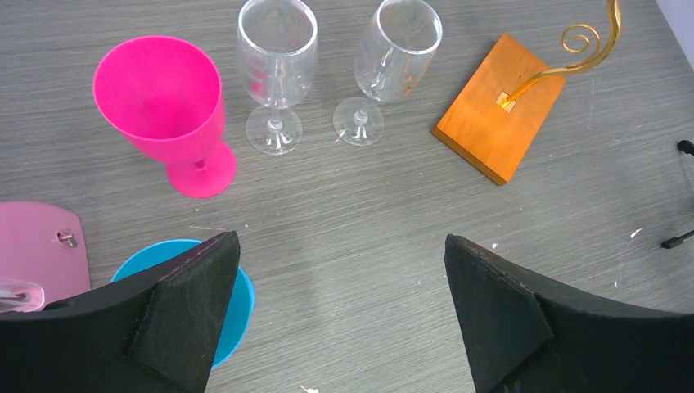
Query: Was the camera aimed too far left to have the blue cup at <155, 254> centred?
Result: No
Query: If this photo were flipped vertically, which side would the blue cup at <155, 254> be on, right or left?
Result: Left
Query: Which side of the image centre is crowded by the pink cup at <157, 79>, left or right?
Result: Left
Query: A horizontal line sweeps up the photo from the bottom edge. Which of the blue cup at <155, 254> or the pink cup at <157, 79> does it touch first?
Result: The blue cup
